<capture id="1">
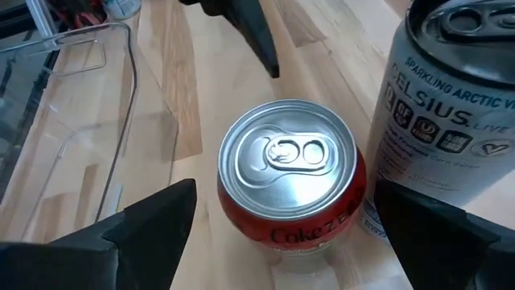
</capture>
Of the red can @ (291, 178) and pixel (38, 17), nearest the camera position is the red can @ (291, 178).
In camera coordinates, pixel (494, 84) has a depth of 64 mm.
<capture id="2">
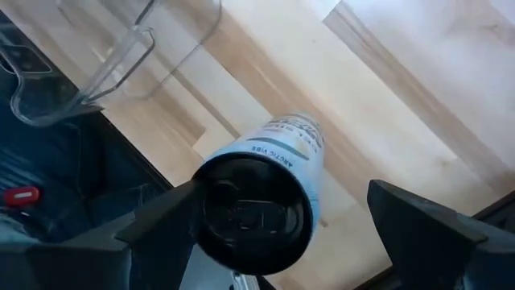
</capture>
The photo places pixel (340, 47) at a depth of 222 mm.
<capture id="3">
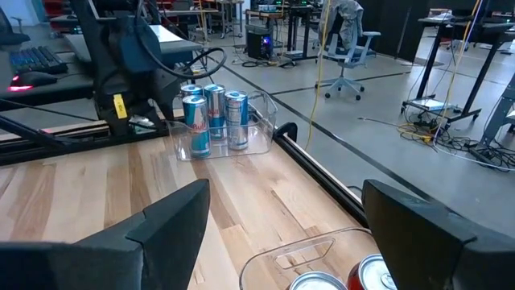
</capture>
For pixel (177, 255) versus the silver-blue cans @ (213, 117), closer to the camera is pixel (177, 255).
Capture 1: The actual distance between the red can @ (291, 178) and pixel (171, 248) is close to 47 mm.
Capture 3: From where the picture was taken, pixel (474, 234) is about 63 mm away.
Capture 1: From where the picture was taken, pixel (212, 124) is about 284 mm away.
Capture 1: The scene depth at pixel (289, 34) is 340 mm.
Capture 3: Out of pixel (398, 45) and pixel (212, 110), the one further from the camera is pixel (398, 45).
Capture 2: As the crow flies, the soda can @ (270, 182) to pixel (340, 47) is 166 mm.
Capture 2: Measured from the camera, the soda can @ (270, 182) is 105 mm away.
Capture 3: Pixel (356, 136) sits 2638 mm from the camera.
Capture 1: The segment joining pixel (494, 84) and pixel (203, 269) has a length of 206 mm.
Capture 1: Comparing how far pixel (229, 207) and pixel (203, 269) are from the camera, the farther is pixel (203, 269).
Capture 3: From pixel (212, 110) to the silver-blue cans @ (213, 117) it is 17 mm.
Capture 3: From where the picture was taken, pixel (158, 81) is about 447 mm away.
